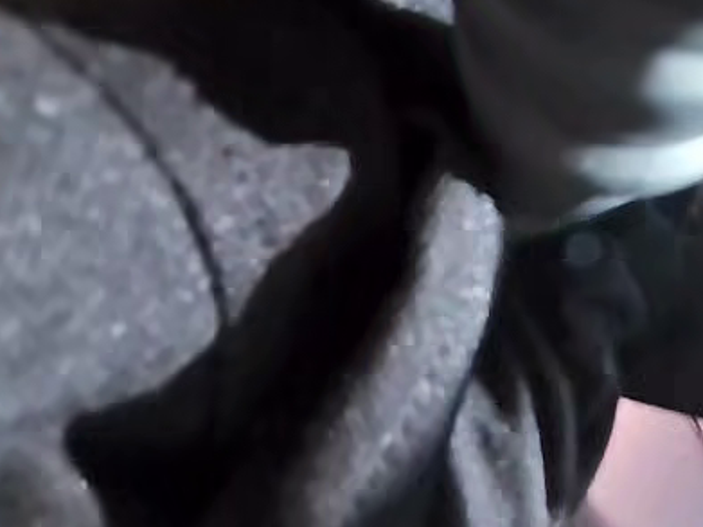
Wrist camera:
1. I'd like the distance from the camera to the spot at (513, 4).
It's about 0.063m away.
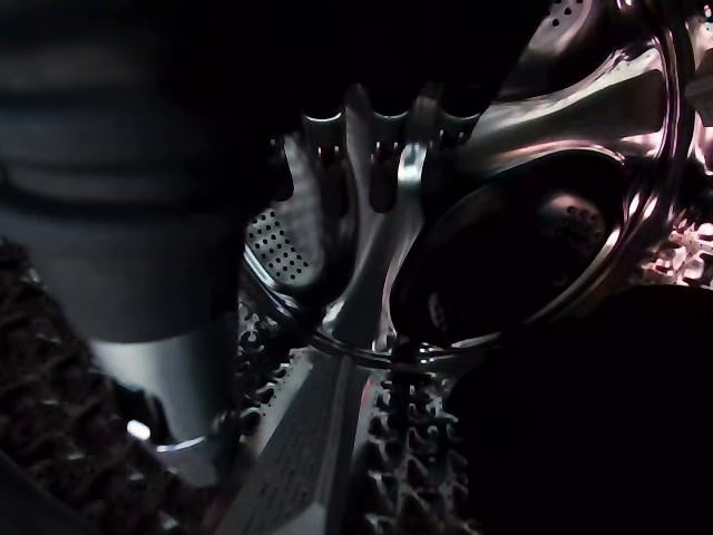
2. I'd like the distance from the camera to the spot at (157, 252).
It's about 0.066m away.
